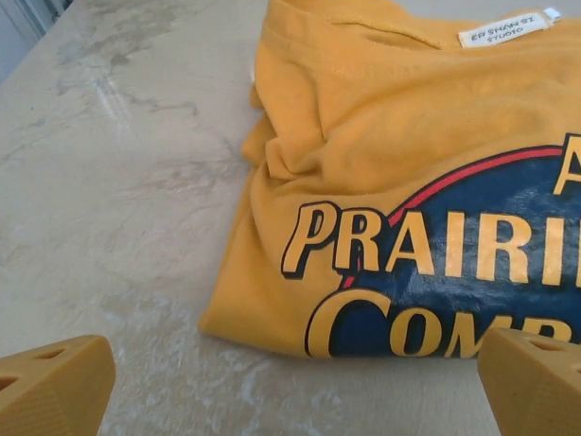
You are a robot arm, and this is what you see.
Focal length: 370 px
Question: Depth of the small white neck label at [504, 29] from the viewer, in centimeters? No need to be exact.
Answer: 19 cm.

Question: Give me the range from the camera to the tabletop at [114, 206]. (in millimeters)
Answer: 205 mm.

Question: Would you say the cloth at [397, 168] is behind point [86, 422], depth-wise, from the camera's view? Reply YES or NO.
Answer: YES.

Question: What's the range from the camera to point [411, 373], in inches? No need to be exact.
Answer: 6 in.

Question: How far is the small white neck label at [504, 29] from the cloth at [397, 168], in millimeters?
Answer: 113 mm.

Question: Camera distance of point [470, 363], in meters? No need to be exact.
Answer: 0.14 m.

